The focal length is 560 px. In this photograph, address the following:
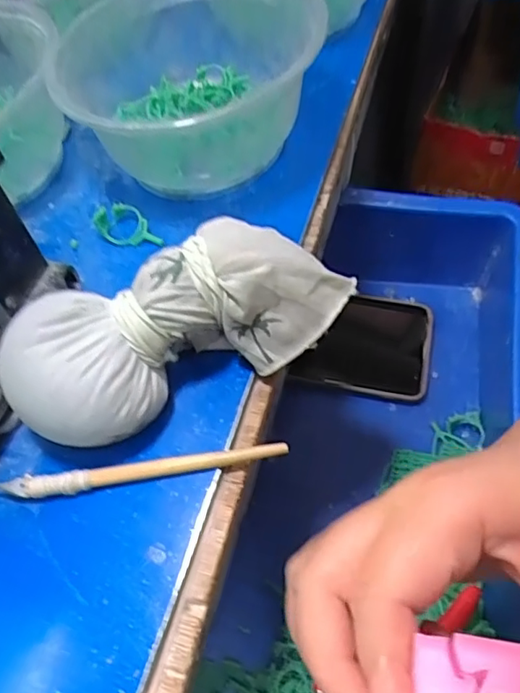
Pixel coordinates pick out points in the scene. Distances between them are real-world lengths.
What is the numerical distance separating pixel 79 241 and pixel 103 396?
0.418 feet

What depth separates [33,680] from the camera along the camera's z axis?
0.182 m

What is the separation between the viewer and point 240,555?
330mm

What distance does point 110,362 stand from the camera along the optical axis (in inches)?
8.27

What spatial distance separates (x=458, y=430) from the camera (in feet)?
1.249

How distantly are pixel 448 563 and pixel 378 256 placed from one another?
0.302 meters

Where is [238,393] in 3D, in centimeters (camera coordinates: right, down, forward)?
(-0.9, 2.0, 23.9)

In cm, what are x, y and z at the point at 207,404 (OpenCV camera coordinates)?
(-2.2, 2.5, 23.7)

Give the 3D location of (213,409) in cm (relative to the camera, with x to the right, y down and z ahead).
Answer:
(-2.0, 2.7, 23.6)

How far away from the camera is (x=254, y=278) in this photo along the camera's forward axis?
0.726ft

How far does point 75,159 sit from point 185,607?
26.4 cm

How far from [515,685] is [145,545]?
0.421 ft

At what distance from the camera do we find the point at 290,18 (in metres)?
0.308

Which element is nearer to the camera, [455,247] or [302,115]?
[302,115]

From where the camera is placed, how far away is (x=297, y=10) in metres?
0.301

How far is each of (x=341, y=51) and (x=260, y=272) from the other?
0.711ft

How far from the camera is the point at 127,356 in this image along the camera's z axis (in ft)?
0.702

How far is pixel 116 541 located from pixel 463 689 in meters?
0.129

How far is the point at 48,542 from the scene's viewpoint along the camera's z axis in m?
0.209

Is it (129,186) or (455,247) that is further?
(455,247)

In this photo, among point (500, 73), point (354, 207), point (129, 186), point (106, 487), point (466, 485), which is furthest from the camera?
point (500, 73)

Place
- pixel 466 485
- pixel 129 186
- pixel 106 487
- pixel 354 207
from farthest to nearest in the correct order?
pixel 354 207 > pixel 129 186 > pixel 106 487 > pixel 466 485
